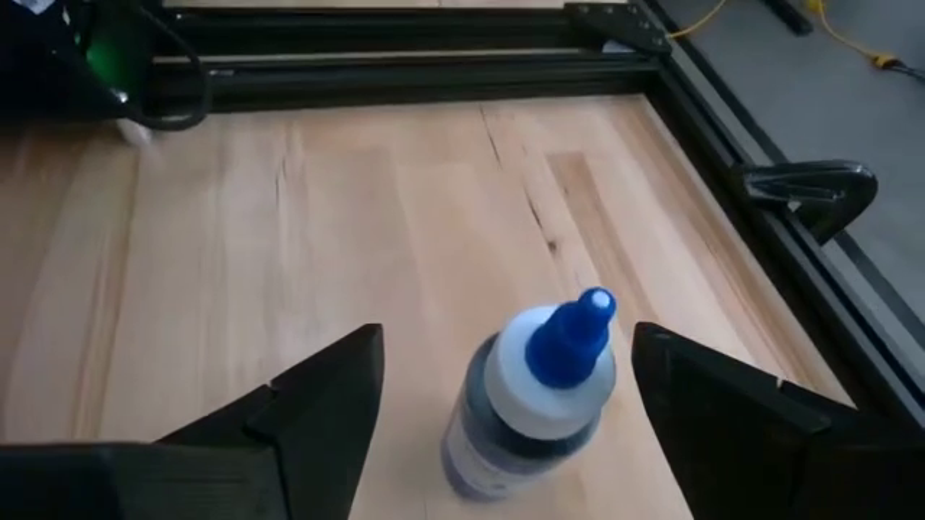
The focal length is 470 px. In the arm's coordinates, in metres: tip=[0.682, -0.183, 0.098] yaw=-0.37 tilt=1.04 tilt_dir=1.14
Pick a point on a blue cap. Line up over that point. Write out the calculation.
Blue cap: pixel (568, 345)
Spot straight below the gripper: (515, 341)
Error right in the picture: about 0.007 m
Error up in the picture: about -0.010 m
Picture right, in the arm's axes = (cos(yaw), sin(yaw)) = (cos(-0.37), sin(-0.37)) = (0.932, -0.362)
Picture up, in the arm's axes = (-sin(yaw), cos(yaw)) = (0.362, 0.932)
Move = error right * picture right + error up * picture up = 0.007 * (0.932, -0.362) + (-0.010) * (0.362, 0.932) = (0.003, -0.012) m
Target = tip + move = (0.682, -0.183) + (0.003, -0.012) = (0.685, -0.195) m
Distance to move = sqrt(0.003^2 + (-0.012)^2) = 0.012 m
Lined up already (within 0.02 m)? 0.012 < 0.02, so yes
